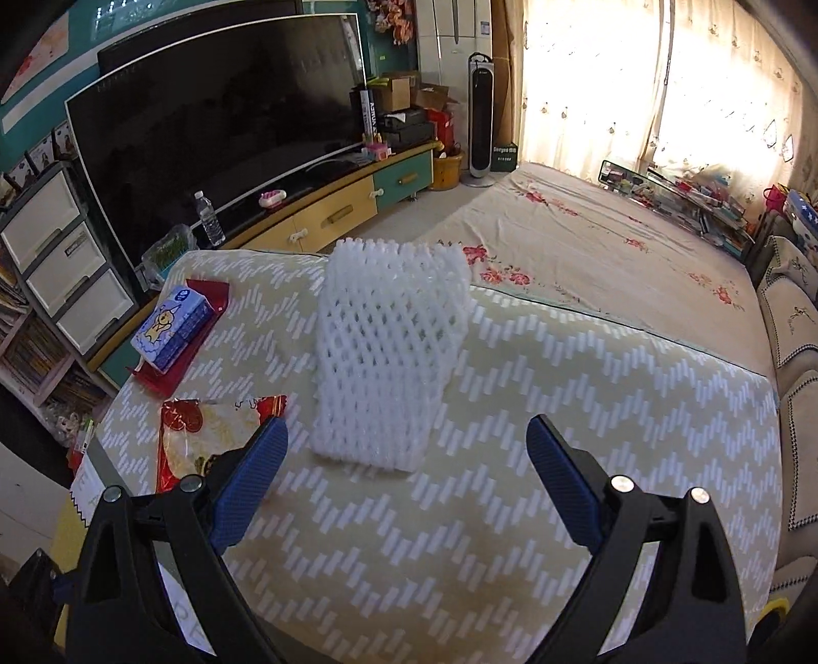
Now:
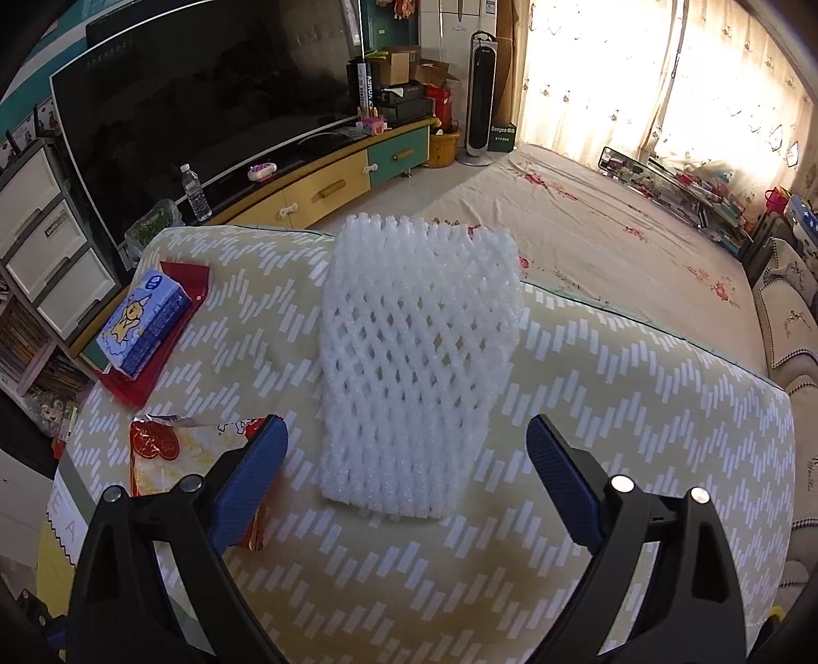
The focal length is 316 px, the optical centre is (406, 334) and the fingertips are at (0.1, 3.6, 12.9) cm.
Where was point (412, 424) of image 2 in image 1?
[383, 396]
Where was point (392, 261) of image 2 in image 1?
[371, 274]
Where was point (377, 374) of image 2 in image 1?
[359, 360]
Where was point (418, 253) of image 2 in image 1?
[391, 267]
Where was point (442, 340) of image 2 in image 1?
[408, 332]
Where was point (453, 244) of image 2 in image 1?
[417, 258]
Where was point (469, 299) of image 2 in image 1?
[430, 301]
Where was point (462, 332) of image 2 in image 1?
[424, 326]
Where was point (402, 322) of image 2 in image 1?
[378, 320]
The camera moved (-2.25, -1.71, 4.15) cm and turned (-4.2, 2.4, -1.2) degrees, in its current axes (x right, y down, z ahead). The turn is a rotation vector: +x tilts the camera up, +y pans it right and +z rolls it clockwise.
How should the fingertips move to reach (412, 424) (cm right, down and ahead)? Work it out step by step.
Match in image 1: (383, 396)
Lens distortion: small
Corrected for the turn = (383, 396) rotated by (4.2, -2.4, 1.2) degrees = (369, 372)
Disparity in y = 372 - 424 = -52 px
Pixels from centre = 372 - 334 = 38 px
Depth = (focal length * move down - pixels from centre * move ahead) / disparity = (316 * (-1.71) - 38 * 4.15) / (-52) = (-540.36 - 157.7) / (-52) = -698.06 / (-52) = 13.4 cm
Right of the camera ~ 0.3 cm
Down from the camera ~ 4.0 cm
Offset = (right, down, depth) - fingertips = (0.3, 4.0, 13.4) - (0.1, 3.6, 12.9) = (0.2, 0.4, 0.5) cm
If I closed now, would that point be between the fingertips? yes
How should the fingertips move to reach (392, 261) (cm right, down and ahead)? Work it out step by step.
Match in image 1: (371, 274)
Lens distortion: small
Corrected for the turn = (371, 274) rotated by (4.2, -2.4, 1.2) degrees = (358, 248)
Disparity in x = 358 - 392 = -34 px
Pixels from centre = 358 - 406 = -48 px
Depth = (focal length * move right - pixels from centre * move ahead) / disparity = (316 * (-2.25) - (-48) * 4.15) / (-34) = (-711 - (-199.2)) / (-34) = -511.8 / (-34) = 15.1 cm
Right of the camera = (x - centre x) * depth / focal length = (392 - 406) * 15.1 / 316 = -0.7 cm
Down from the camera = (y - centre y) * depth / focal length = (261 - 334) * 15.1 / 316 = -3.5 cm
Offset = (right, down, depth) - fingertips = (-0.7, -3.5, 15.1) - (0.1, 3.6, 12.9) = (-0.8, -7.1, 2.2) cm
If I closed now, would that point be between the fingertips? no
